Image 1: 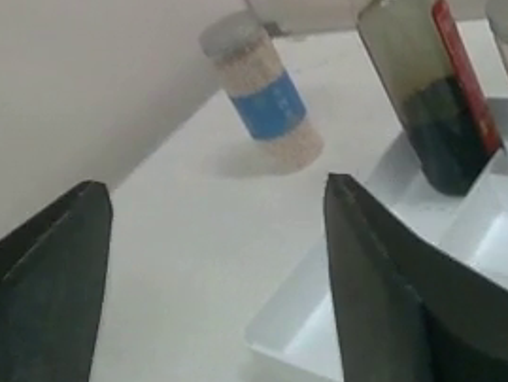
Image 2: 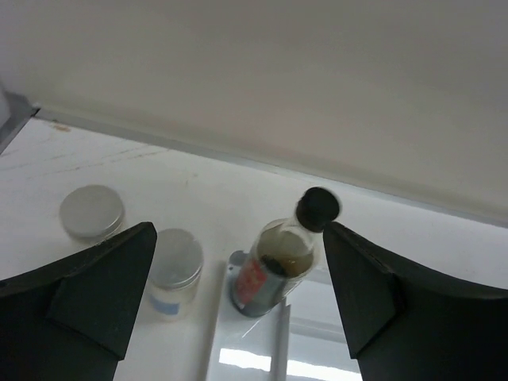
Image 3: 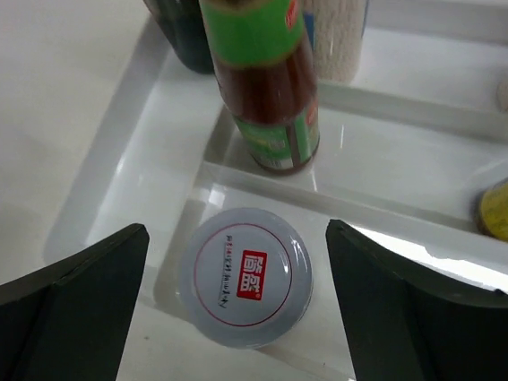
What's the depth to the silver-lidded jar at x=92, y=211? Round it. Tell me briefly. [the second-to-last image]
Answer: The silver-lidded jar at x=92, y=211 sits about 30 centimeters away.
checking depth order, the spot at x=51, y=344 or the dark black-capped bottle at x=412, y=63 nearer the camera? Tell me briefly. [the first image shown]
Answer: The closer one is the spot at x=51, y=344.
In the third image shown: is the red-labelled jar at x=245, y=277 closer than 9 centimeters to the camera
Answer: no
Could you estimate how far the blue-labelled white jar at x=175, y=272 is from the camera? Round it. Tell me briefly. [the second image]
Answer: About 29 centimeters.
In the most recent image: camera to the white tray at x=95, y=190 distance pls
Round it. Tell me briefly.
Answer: 28 centimeters from the camera.
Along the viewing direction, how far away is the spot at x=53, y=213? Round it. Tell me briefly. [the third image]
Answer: 30 centimeters from the camera.
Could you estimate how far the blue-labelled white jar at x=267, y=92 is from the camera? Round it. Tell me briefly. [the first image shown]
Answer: That's 66 centimeters.
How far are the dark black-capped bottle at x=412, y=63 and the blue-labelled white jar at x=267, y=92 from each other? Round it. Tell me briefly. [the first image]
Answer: Estimated: 19 centimeters.
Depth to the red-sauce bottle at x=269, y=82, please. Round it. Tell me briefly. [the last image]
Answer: Close to 15 centimeters.
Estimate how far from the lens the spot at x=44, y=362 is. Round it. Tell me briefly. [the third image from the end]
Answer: Maybe 10 centimeters.
